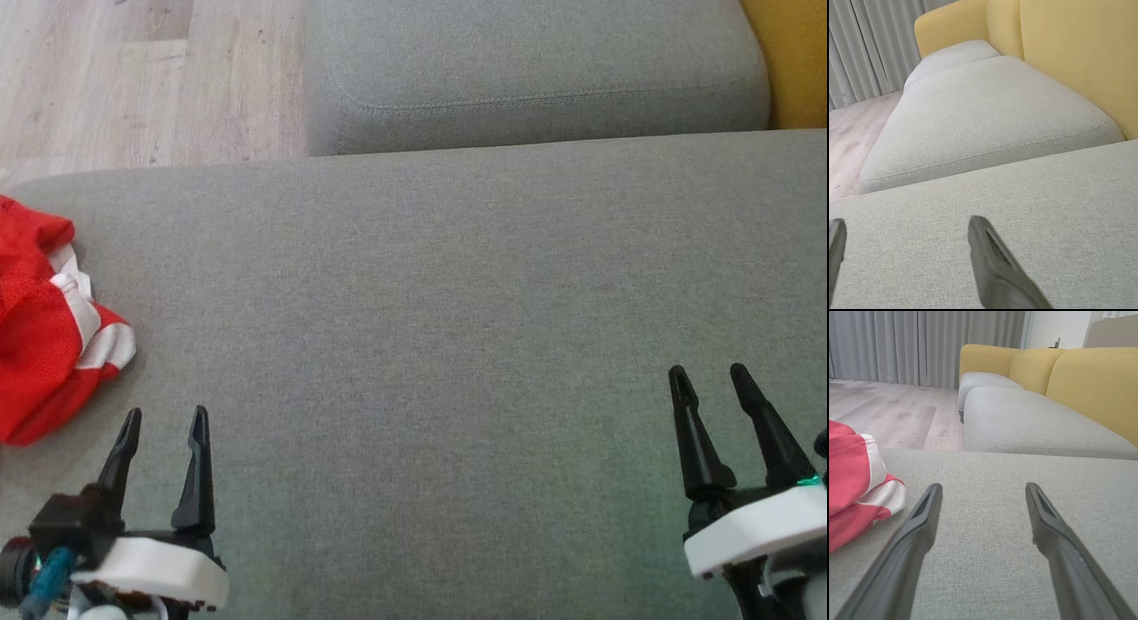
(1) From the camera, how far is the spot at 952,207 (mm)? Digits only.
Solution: 367
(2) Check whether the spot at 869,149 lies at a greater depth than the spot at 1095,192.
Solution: yes
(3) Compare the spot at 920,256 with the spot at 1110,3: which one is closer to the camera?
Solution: spot at 920,256
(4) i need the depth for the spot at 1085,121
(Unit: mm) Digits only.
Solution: 667
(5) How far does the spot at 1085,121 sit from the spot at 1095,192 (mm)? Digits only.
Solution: 337
